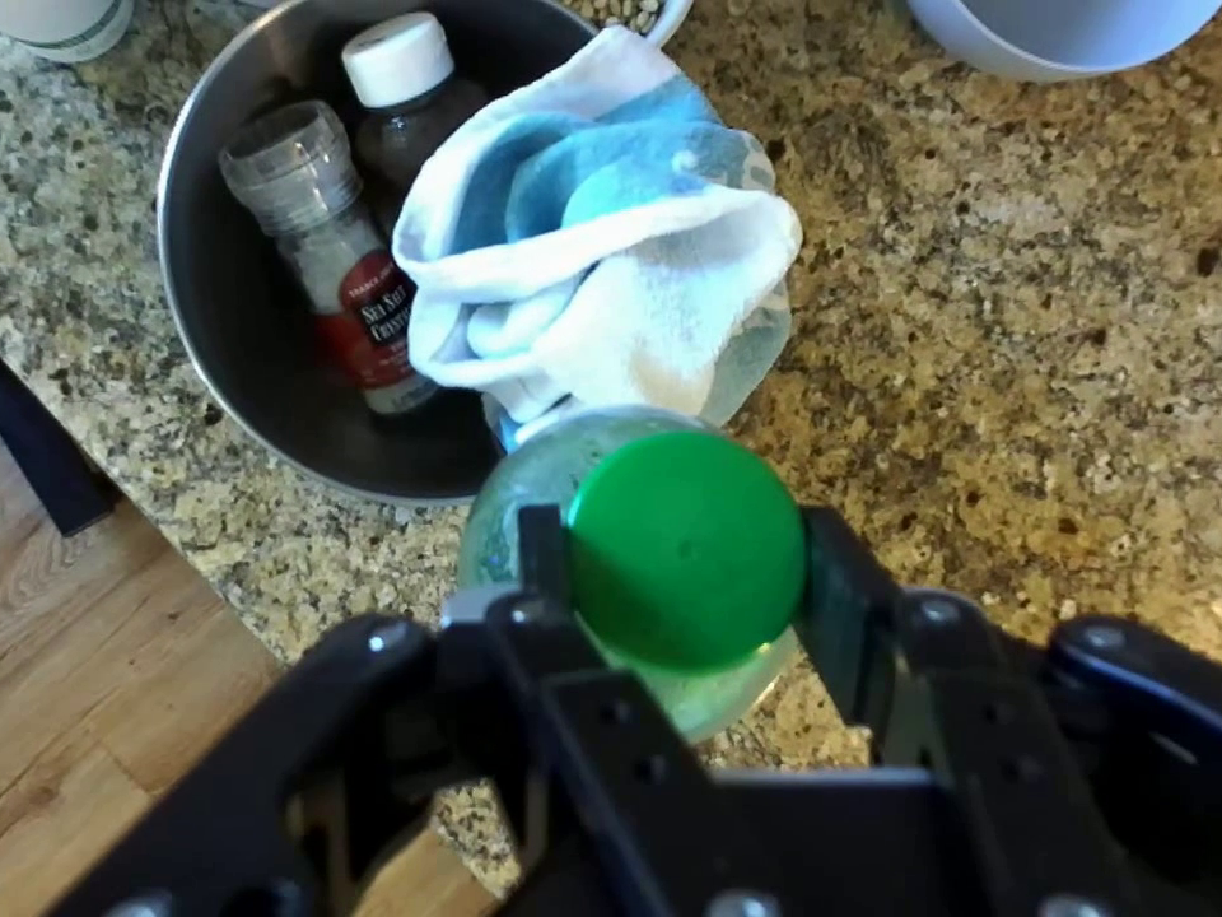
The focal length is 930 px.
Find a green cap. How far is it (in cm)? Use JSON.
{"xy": [681, 517], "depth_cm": 15.6}
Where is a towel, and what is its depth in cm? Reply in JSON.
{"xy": [596, 240], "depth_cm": 30.9}
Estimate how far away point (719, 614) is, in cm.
15.2
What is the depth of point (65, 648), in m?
1.327
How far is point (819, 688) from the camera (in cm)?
49.6
